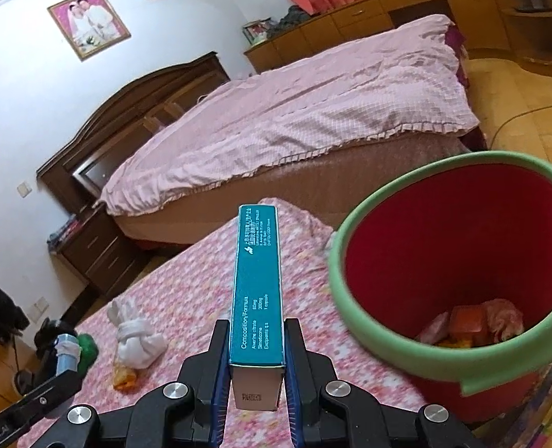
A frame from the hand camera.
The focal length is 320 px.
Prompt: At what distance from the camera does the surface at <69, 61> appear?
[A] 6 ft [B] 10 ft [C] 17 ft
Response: A

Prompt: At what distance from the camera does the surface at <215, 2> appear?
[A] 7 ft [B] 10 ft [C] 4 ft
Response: B

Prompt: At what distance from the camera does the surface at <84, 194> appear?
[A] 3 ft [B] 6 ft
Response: B

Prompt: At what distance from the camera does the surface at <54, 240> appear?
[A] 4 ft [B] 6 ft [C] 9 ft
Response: B

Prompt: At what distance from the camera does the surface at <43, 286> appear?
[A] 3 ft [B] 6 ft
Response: B

